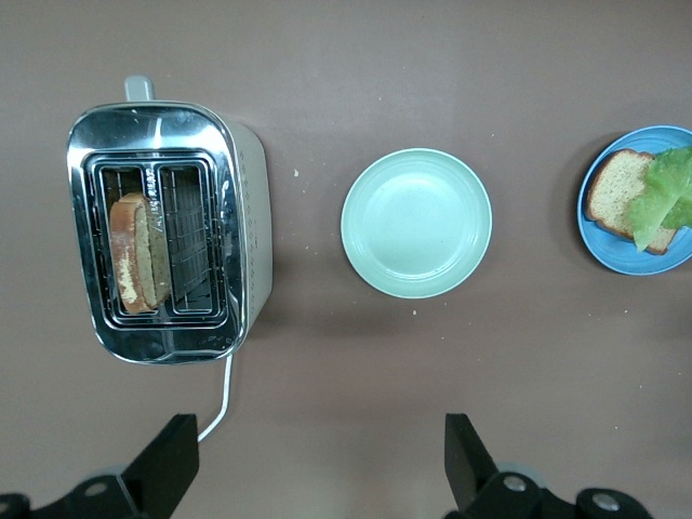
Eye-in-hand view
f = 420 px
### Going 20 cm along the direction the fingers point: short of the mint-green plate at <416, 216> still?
Yes

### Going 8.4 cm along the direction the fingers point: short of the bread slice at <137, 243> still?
Yes

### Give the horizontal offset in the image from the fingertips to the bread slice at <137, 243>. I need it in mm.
Left by 168 mm

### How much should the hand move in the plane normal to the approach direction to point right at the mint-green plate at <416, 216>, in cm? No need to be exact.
Right by 10 cm; up by 9 cm

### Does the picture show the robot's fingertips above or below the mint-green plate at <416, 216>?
Below

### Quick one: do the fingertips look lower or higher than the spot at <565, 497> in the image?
Higher

